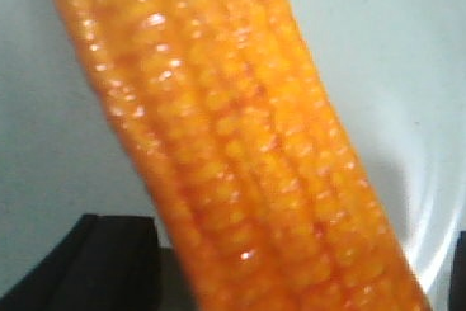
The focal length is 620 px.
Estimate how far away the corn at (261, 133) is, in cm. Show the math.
Real size ≈ 3.4 cm
Edge pixels: (147, 187), (329, 103)
Apparent size = √((329 - 147)² + (187 - 103)²) = 200 px
Distance = focal length × real size / apparent size = 620 × 3.4 / 200 = 10.5 cm
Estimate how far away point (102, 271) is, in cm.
9.2
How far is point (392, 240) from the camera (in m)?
0.109
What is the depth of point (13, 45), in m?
0.130
